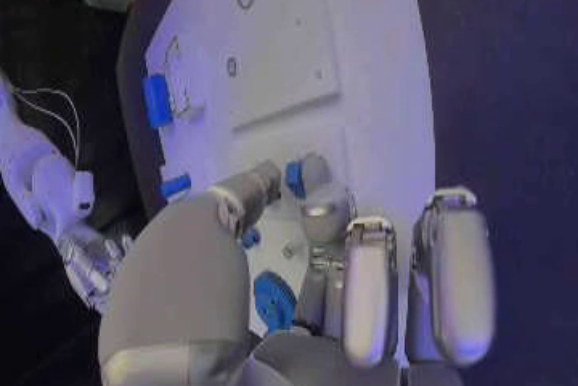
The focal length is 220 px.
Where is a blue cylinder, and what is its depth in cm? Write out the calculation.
Pixel: (156, 90)
Endpoints: (153, 75), (161, 126)
Size in pixels = sqrt((161 - 153)^2 + (126 - 75)^2) = 52 px
Real size: about 5.9 cm
Depth = focal length * real size / size in pixels = 220 * 5.9 / 52 = 25.0 cm
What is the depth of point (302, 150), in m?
0.145
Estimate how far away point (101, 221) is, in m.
0.795
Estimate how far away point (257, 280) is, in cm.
22.6
